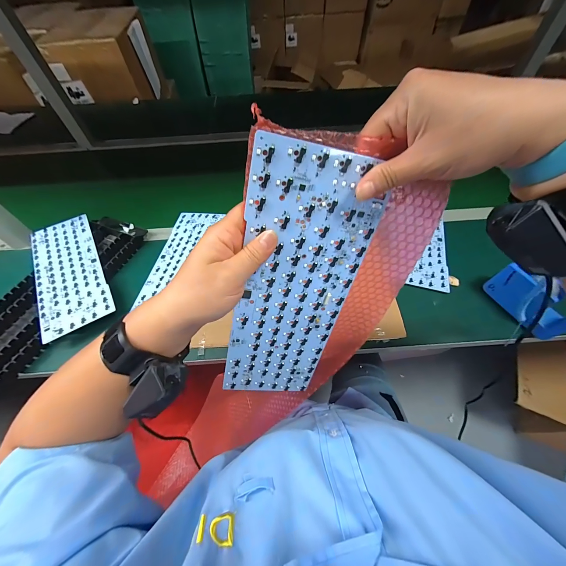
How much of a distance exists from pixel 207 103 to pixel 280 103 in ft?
4.708

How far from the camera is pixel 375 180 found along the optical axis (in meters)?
0.199

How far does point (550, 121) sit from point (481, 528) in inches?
10.49

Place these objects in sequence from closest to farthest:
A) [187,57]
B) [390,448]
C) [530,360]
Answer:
[390,448] → [530,360] → [187,57]

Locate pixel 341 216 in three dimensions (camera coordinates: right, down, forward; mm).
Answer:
(52, -60, 226)

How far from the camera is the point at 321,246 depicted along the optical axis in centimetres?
24.0

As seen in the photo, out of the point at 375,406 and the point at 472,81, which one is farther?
the point at 375,406

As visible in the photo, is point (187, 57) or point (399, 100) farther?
point (187, 57)

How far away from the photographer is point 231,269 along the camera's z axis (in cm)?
20.6

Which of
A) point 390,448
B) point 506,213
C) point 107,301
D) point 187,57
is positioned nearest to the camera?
point 506,213

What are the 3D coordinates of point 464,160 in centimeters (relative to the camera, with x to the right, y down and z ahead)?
(12.2, -8.2, 17.0)

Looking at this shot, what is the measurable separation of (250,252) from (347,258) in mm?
98

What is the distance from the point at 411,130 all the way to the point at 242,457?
327 millimetres

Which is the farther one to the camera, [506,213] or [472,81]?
[506,213]

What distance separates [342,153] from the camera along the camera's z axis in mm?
198

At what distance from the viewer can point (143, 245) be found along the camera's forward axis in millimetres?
613

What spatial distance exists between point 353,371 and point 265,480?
0.521 m

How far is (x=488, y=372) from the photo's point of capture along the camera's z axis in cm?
97.6

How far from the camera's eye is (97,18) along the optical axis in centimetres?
123.9

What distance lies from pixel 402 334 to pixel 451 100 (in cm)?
38.7

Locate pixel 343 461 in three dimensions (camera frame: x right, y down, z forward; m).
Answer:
(0.057, 0.168, 0.238)

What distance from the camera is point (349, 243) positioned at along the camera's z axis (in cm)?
24.3

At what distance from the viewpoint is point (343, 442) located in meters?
0.256
